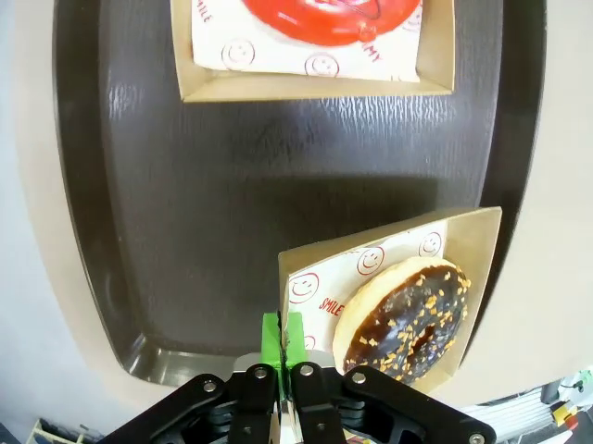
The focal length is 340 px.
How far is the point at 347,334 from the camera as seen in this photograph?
16.1 centimetres

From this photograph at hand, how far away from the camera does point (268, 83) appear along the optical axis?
15.6cm

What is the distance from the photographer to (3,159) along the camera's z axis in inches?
7.33

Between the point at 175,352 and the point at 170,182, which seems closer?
the point at 170,182

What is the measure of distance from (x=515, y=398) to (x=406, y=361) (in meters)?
0.718

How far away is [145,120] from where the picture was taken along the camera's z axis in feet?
0.601

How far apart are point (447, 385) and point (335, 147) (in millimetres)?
286

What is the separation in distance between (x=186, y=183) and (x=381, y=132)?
124 mm

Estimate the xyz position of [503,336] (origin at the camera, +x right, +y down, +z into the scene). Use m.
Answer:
(0.218, 0.110, 0.284)

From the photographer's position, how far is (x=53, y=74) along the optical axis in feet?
0.487

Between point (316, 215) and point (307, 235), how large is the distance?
0.60 inches

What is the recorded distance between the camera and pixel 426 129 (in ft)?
0.621

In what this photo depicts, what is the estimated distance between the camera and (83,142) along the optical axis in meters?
0.179

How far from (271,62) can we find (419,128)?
97 mm

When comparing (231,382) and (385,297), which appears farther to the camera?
(385,297)

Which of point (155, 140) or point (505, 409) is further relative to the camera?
point (505, 409)

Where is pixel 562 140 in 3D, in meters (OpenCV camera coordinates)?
(0.221, -0.072, 0.201)

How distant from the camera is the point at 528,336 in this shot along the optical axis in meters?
0.289

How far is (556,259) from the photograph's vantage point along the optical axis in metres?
0.248

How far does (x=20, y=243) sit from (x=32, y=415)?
2.003 meters

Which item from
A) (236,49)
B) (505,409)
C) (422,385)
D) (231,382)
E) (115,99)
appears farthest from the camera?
(505,409)

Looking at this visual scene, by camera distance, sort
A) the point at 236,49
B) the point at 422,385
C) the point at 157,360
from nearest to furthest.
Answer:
the point at 236,49
the point at 422,385
the point at 157,360

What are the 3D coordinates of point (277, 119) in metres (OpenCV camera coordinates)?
(-0.007, -0.064, 0.189)
